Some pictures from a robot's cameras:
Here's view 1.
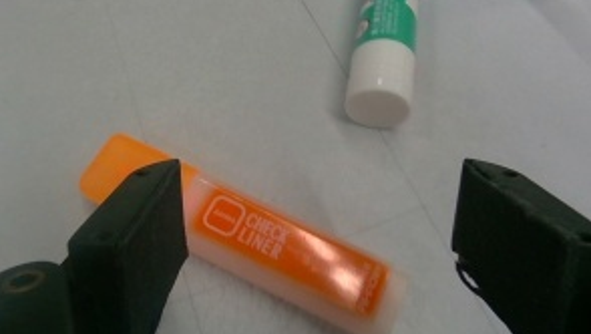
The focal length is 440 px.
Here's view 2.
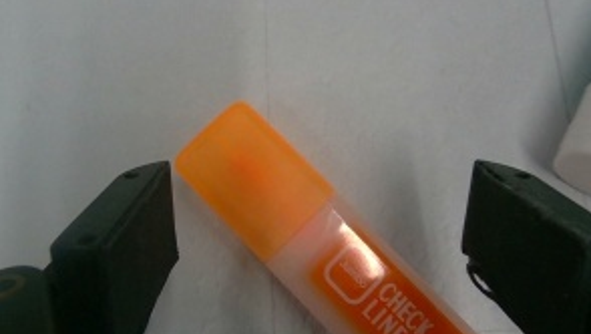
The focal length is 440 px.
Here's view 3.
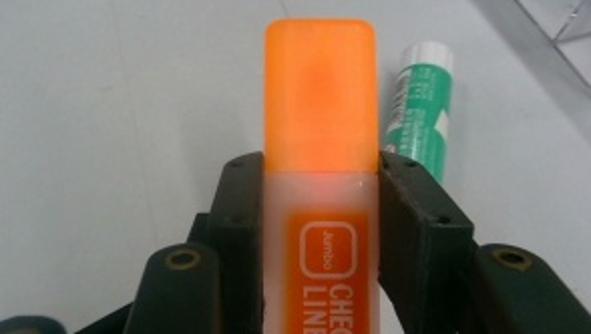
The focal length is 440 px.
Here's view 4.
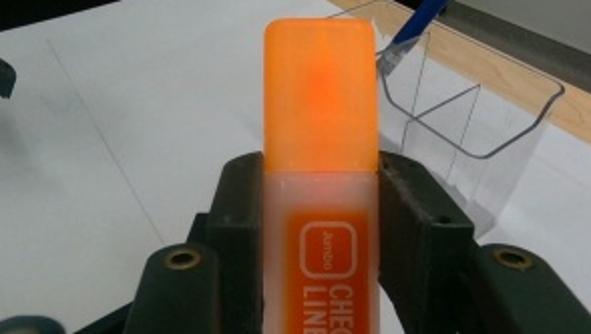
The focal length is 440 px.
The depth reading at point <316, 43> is 8.6 cm.
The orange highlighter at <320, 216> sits 8.2 cm from the camera.
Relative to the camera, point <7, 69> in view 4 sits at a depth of 29.5 cm.
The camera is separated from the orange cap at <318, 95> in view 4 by 8.5 cm.
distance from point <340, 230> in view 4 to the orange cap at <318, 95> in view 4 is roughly 2.6 cm
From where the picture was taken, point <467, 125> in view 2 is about 13.5 cm away.
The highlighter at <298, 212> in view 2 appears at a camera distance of 10.9 cm.
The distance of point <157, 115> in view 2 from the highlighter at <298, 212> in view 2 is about 5.6 cm.
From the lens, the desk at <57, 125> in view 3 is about 20.4 cm away.
